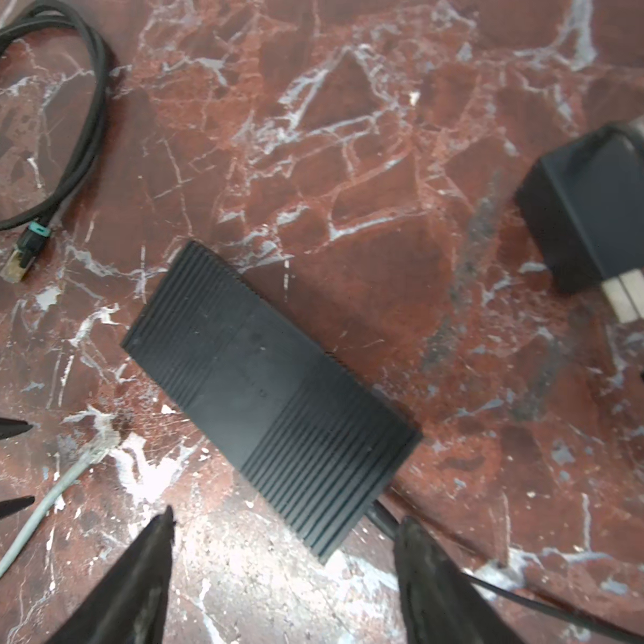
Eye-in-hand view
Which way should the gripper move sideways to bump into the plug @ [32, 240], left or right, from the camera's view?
left
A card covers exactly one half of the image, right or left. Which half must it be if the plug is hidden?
left
